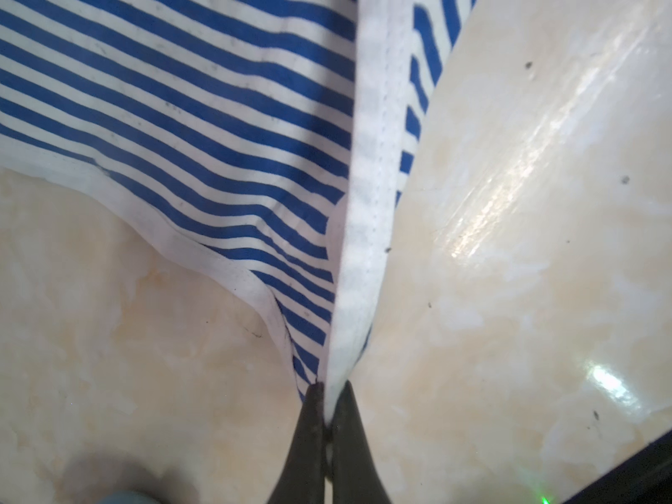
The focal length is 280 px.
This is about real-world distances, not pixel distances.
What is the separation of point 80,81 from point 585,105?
17.6 cm

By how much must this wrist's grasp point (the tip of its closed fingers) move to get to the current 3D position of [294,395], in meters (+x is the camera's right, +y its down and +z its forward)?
(-0.016, 0.019, 0.046)

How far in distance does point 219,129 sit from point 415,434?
0.153 meters

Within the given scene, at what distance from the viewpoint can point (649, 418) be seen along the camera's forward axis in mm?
128

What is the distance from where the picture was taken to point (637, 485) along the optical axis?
142 mm

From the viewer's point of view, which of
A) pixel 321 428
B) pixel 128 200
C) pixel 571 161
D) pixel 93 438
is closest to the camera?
pixel 321 428

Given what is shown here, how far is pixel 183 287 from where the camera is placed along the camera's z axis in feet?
0.423

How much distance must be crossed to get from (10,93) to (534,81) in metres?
0.193

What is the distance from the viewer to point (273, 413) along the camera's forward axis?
0.483 ft

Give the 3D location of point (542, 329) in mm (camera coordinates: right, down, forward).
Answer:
(80, 28, 115)

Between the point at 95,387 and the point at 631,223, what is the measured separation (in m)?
0.259

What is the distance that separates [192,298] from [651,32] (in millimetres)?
182

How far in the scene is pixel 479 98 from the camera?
0.092m

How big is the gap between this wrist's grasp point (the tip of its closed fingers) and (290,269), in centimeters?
4.8

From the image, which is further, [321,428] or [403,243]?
[403,243]

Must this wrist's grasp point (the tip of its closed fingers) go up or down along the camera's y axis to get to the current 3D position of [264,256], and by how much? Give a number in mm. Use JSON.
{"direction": "up", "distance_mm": 47}

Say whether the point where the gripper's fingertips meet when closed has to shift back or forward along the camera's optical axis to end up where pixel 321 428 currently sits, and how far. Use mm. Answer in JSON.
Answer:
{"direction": "back", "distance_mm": 22}

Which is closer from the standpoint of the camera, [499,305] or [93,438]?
[499,305]

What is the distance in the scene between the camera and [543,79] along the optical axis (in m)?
0.089

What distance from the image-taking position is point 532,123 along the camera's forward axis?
0.304 ft

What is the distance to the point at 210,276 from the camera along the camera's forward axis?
4.89 inches

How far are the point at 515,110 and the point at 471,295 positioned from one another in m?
0.062

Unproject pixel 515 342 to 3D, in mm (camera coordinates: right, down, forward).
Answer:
(72, 34, 118)

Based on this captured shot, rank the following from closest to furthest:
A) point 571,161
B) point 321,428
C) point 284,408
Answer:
point 321,428, point 571,161, point 284,408

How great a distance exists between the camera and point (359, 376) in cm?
13.3

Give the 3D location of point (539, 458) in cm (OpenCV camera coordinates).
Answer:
(9.2, 8.8, 13.5)

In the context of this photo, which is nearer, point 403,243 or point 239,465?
point 403,243
